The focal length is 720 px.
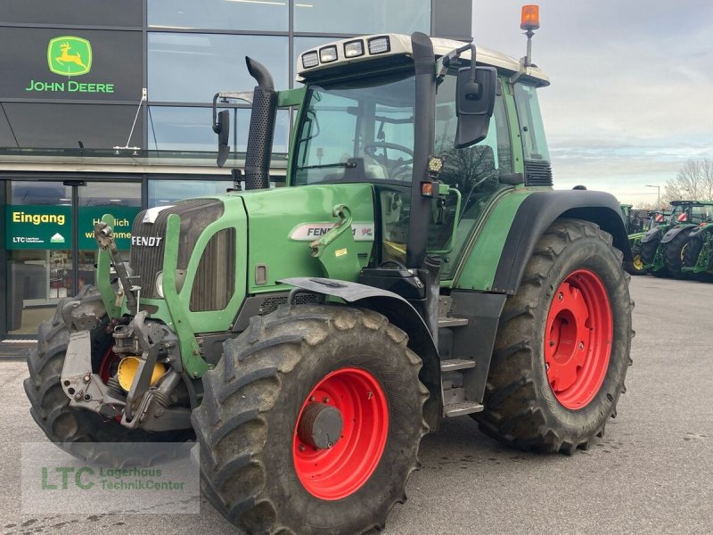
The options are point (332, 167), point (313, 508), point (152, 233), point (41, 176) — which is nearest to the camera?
point (313, 508)

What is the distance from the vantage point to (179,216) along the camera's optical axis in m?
3.96

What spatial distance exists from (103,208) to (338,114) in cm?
596

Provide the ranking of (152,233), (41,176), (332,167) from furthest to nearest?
(41,176) > (332,167) > (152,233)

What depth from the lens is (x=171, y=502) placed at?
4102mm

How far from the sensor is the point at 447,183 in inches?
188

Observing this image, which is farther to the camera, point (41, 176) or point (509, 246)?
point (41, 176)

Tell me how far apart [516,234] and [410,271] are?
2.79 feet

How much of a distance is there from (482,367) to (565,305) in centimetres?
104

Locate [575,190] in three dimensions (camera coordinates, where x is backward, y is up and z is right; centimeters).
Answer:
(-528, 56, 160)

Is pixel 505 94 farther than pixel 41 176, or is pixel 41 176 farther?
pixel 41 176

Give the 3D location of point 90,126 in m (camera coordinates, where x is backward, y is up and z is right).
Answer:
(-10.96, 2.14, -4.03)

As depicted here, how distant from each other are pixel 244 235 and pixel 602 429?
9.98 ft

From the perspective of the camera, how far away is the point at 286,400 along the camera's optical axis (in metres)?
3.30

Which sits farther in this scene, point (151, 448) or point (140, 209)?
point (140, 209)

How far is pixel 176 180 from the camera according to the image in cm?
980

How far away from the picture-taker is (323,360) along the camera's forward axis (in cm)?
346

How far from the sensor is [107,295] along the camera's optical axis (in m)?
4.29

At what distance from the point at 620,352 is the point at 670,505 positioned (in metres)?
1.60

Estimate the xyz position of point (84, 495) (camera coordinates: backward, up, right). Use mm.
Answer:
(-4219, -1327, -1587)

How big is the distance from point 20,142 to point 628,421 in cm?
927

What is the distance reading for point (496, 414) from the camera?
15.4 feet

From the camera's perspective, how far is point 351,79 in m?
4.86
